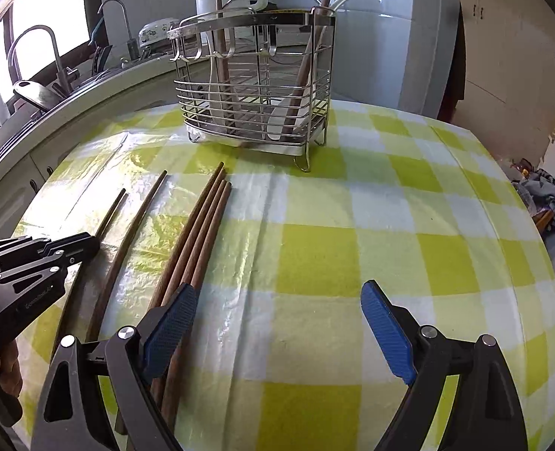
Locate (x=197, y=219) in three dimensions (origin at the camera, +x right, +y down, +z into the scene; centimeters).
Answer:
(-6.6, -0.5, 18.1)

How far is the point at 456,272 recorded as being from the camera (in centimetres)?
14.6

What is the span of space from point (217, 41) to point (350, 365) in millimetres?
249

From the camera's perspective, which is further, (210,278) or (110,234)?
(110,234)

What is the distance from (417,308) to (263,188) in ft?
0.533

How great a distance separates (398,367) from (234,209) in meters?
0.165

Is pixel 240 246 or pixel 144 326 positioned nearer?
pixel 144 326

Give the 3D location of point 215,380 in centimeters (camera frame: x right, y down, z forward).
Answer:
(-3.7, 9.2, 11.1)

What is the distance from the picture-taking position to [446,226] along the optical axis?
0.176 metres

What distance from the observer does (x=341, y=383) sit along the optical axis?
108mm

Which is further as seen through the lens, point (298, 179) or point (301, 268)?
point (298, 179)

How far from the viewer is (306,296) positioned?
145 mm

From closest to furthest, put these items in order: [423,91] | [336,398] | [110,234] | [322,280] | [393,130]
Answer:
[336,398] → [322,280] → [110,234] → [393,130] → [423,91]

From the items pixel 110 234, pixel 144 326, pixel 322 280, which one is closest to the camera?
pixel 144 326

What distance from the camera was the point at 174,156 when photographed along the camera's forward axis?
251 millimetres

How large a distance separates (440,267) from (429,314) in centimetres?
4.3

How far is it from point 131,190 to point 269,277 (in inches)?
7.22

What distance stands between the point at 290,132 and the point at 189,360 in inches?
7.79

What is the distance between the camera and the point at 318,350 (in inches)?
4.82

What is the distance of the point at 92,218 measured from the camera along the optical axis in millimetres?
194

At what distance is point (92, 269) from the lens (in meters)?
0.156

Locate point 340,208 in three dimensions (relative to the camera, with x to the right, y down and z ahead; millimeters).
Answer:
(53, -14, 191)

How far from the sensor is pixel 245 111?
0.648ft
